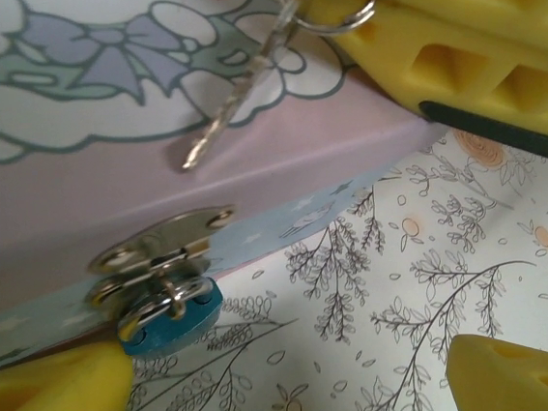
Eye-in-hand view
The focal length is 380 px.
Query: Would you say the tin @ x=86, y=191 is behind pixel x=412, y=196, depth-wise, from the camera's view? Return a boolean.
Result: false
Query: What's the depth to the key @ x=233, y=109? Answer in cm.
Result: ~5.5 centimetres
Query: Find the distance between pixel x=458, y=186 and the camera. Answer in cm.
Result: ~19.3 centimetres
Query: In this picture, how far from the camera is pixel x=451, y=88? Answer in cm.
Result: ~6.4 centimetres
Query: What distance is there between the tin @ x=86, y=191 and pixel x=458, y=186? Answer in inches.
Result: ~7.5 inches
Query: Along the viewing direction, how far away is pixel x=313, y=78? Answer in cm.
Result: ~6.7 centimetres
